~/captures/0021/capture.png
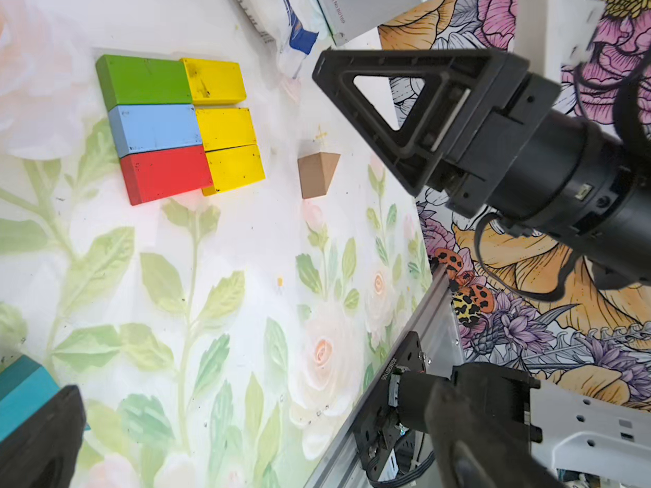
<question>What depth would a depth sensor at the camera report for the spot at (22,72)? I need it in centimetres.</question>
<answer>15.9</answer>
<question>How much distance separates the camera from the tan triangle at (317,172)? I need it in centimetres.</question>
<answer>35.6</answer>
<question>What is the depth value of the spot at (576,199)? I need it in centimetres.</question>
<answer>20.0</answer>
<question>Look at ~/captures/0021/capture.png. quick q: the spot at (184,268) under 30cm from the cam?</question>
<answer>Yes.</answer>
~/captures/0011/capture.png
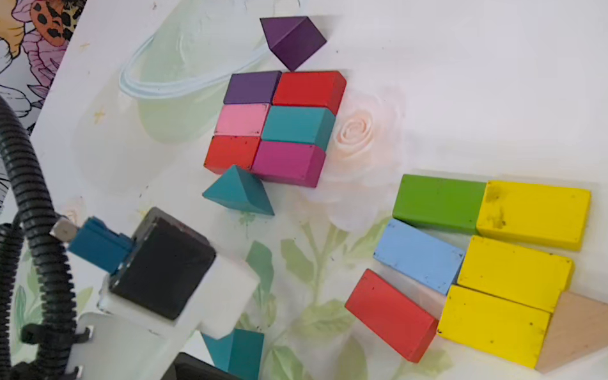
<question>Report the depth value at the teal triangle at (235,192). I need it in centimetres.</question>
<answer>37.1</answer>
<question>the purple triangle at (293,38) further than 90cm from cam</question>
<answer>No.</answer>
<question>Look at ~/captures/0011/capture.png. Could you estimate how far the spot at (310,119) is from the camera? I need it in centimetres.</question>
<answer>36.8</answer>
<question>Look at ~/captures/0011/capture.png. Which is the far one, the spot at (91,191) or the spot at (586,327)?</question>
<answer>spot at (91,191)</answer>
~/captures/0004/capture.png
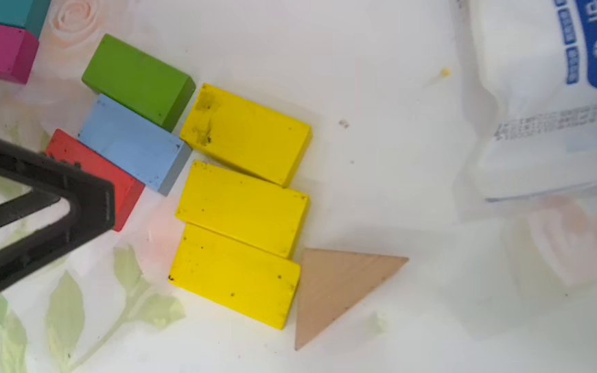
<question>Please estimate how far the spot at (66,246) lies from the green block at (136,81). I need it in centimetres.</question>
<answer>13.9</answer>
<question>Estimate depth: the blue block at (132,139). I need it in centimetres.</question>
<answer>23.9</answer>
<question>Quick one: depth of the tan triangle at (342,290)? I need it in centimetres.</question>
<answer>20.2</answer>
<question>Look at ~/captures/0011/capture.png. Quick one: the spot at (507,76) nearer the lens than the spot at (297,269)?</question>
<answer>Yes.</answer>
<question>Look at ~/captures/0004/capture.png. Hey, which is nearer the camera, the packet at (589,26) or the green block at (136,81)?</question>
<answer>packet</answer>
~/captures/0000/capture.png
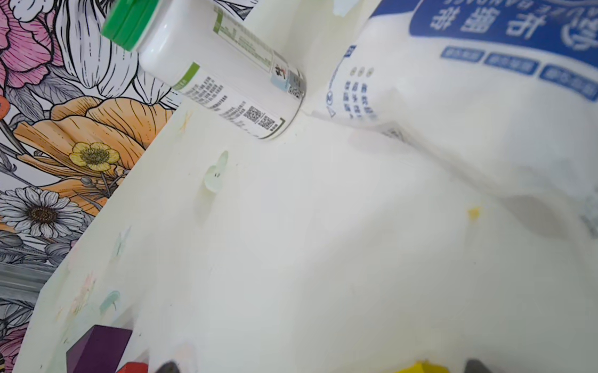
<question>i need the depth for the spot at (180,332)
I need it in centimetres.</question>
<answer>24.3</answer>
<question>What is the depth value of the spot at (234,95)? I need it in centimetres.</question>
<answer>19.6</answer>
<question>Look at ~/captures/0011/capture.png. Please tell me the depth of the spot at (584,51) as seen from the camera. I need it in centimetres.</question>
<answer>25.9</answer>
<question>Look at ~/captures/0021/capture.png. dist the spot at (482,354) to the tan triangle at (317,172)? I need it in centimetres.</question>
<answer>58.0</answer>
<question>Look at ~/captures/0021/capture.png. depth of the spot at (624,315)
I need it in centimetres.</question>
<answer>64.4</answer>
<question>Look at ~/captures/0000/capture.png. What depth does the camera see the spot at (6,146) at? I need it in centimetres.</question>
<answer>51.4</answer>
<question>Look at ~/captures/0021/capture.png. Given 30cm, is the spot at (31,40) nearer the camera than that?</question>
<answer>Yes.</answer>
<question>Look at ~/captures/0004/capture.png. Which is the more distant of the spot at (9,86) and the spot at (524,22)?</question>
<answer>spot at (9,86)</answer>
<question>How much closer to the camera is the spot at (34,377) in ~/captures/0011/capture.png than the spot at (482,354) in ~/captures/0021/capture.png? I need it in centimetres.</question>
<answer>59.5</answer>
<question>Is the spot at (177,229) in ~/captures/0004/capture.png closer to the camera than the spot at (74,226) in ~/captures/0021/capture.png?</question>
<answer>No.</answer>
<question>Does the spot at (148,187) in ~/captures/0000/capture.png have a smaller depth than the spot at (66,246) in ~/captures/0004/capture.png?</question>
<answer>No.</answer>
